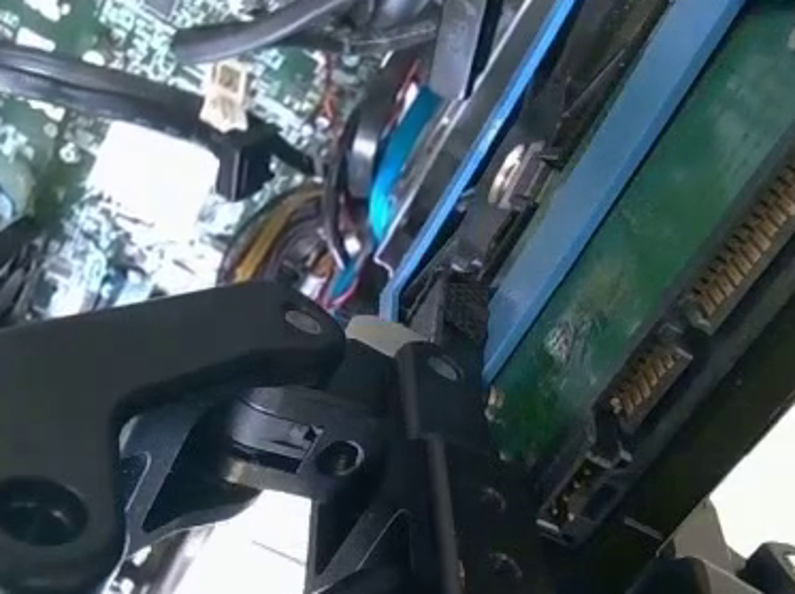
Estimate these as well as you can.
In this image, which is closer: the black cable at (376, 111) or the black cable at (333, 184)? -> the black cable at (376, 111)
